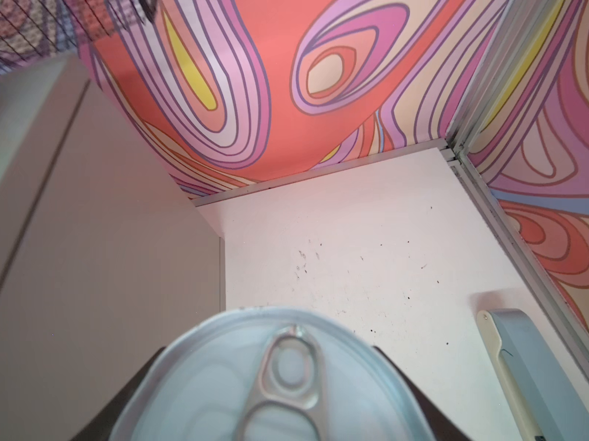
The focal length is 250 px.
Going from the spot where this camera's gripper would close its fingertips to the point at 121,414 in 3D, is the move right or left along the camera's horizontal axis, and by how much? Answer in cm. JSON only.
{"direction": "left", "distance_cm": 2.9}

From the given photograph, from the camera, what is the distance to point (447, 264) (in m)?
0.422

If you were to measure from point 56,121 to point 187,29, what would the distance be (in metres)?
0.240

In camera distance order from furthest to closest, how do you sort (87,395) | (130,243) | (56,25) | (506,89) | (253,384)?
(506,89), (56,25), (130,243), (87,395), (253,384)

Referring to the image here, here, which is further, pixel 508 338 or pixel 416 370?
pixel 416 370

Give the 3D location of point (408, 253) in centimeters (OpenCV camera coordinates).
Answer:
(18.5, 5.1, 43.6)

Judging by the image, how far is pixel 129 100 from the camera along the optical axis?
372 mm

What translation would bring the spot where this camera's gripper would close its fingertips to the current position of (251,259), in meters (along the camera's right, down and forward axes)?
(-0.072, 0.019, 0.369)

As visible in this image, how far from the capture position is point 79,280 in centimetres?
15.5

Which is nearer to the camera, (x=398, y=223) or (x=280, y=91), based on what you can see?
(x=280, y=91)

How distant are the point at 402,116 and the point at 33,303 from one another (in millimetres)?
565

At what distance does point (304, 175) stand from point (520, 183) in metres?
0.363

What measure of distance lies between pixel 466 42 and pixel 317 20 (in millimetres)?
238

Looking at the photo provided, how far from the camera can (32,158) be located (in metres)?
0.136

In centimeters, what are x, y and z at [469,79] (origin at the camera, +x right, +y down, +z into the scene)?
(29.5, -22.7, 46.3)

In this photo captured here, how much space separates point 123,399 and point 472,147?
658 millimetres

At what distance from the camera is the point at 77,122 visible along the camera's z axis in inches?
6.88

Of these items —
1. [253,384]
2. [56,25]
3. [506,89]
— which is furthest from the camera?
[506,89]

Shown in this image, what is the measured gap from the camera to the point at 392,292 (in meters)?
0.410

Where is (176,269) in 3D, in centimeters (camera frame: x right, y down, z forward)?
(-14.7, 5.7, 28.9)

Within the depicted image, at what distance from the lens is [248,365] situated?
7.2 centimetres

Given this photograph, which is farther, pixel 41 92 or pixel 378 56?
pixel 378 56

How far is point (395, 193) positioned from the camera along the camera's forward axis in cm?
49.3

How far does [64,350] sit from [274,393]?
155mm

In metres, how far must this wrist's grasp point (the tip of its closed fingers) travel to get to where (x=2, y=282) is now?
0.141

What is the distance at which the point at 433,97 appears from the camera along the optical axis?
481 mm

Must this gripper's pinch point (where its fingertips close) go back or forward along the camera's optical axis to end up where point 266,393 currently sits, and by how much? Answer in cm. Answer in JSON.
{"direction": "back", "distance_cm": 2.5}
